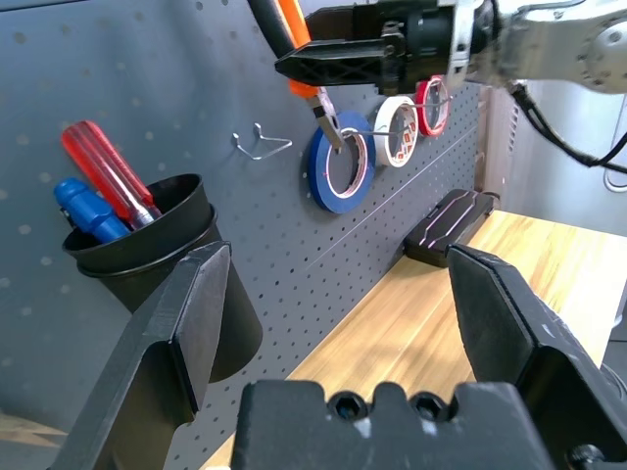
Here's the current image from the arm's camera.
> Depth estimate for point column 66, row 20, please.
Estimated at 23.1 centimetres.
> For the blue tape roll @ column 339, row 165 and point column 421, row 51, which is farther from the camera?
My answer is the blue tape roll @ column 339, row 165.
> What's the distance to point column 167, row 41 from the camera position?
27.7 centimetres from the camera.
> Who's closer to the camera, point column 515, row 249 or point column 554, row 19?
Point column 554, row 19 is closer to the camera.
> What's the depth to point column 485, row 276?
9.9 centimetres from the camera.
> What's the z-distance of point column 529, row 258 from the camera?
That's 58.7 centimetres.
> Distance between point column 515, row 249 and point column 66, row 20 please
~62.8 centimetres
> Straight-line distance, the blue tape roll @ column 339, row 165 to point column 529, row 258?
roughly 35.0 centimetres
